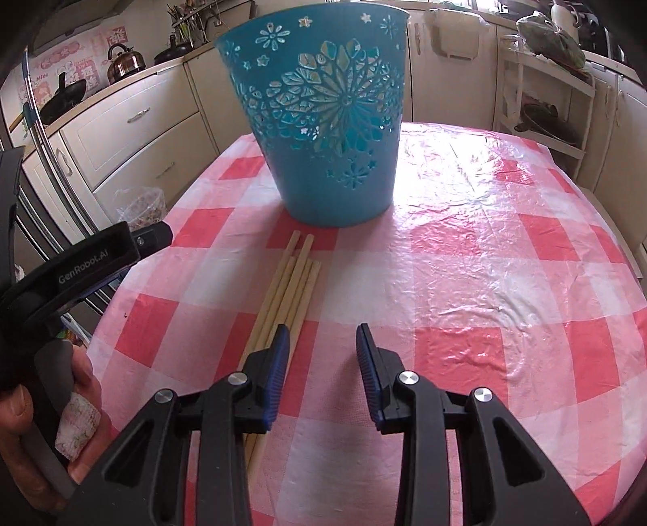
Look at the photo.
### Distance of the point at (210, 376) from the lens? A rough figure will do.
Along the camera's viewing axis, the point at (210, 376) is 127 millimetres out.

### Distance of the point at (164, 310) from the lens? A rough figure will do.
Along the camera's viewing axis, the point at (164, 310) is 164 millimetres out.

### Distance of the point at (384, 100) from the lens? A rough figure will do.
Along the camera's viewing axis, the point at (384, 100) is 120 millimetres out.

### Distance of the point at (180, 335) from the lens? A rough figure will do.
Along the camera's viewing axis, the point at (180, 335) is 148 millimetres out.

